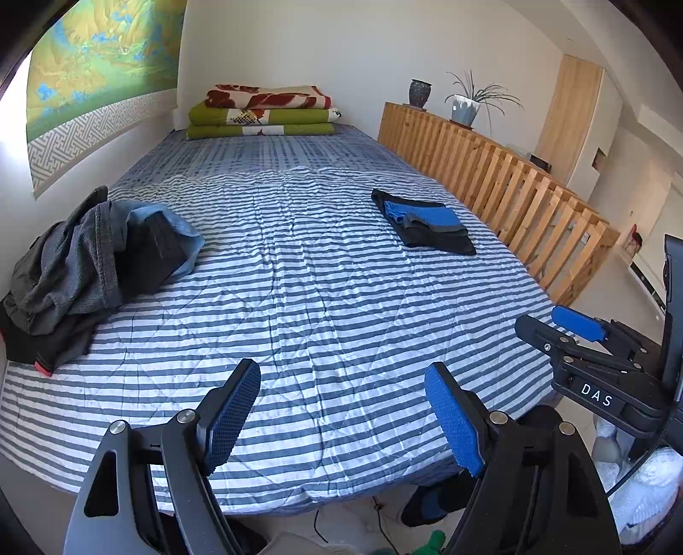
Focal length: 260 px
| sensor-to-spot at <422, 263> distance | 57.0 centimetres |
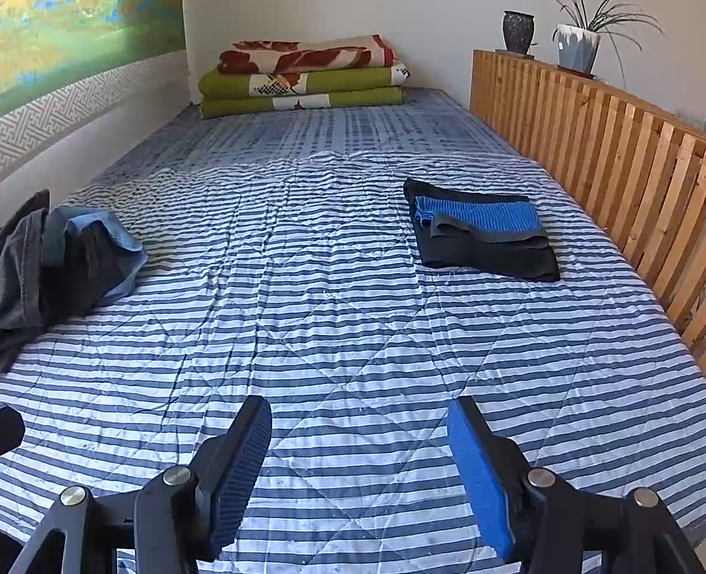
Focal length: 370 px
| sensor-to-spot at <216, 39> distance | 158.1 centimetres |
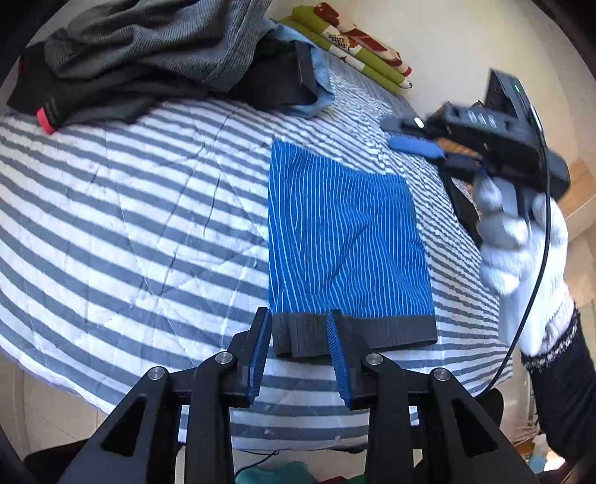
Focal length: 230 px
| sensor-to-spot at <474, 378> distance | 29.3 centimetres |
